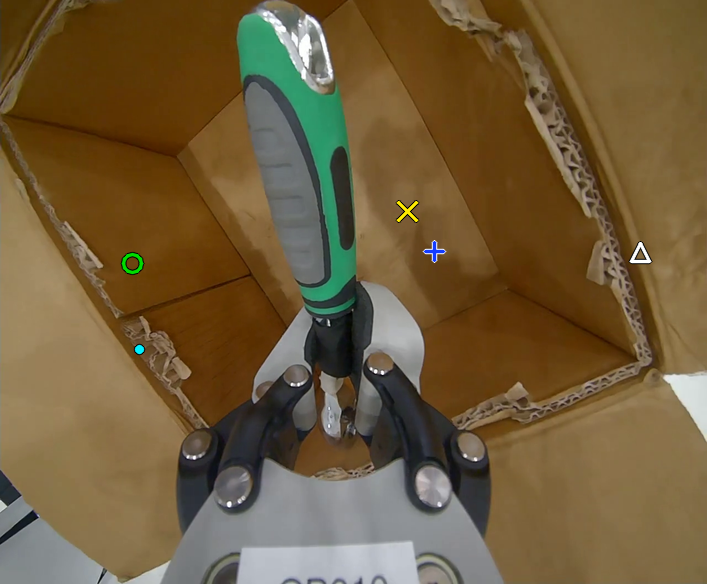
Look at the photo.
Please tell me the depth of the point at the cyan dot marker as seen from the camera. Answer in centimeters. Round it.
16
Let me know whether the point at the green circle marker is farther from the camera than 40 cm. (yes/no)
No.
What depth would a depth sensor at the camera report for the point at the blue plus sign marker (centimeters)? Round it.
25
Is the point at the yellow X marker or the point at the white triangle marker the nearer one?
point at the white triangle marker
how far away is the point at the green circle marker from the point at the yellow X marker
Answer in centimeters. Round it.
22
